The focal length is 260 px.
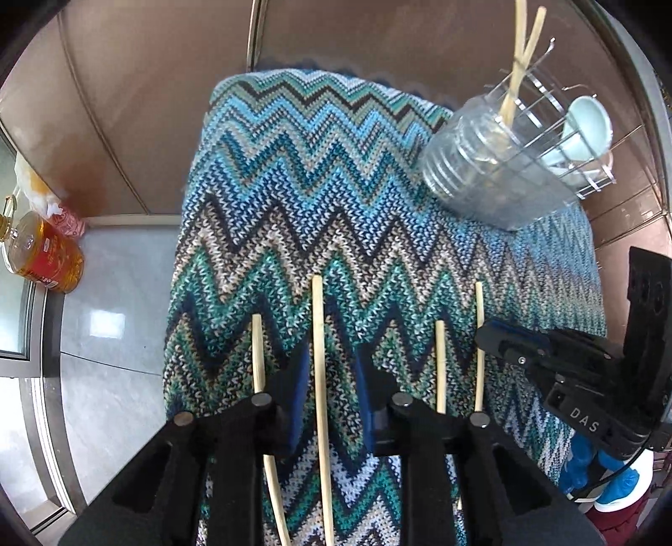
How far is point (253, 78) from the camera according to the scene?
0.182 meters

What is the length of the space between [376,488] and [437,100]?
15.79 inches

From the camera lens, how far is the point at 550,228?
0.813 feet

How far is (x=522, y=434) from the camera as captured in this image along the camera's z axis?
165 mm

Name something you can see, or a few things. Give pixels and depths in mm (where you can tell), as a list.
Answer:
- clear plastic utensil holder (500, 168)
- zigzag knitted cloth (319, 202): 164 mm
- oil bottle (46, 256)

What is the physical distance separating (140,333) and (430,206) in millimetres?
661

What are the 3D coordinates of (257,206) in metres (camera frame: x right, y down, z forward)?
(-0.045, -0.046, 0.147)

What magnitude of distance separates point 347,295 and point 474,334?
10.7 centimetres

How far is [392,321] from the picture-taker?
159 mm

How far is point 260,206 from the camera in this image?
14.8 centimetres

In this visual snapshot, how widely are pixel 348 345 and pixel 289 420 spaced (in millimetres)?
78

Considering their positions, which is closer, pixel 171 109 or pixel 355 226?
pixel 355 226

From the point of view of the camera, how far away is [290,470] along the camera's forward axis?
121 millimetres

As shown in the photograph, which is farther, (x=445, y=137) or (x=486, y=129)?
(x=445, y=137)

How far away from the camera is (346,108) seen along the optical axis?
7.84 inches

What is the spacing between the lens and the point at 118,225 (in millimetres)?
519

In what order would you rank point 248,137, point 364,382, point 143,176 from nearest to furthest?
point 364,382
point 248,137
point 143,176

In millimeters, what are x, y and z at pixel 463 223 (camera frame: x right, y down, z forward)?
(113, -52, 199)
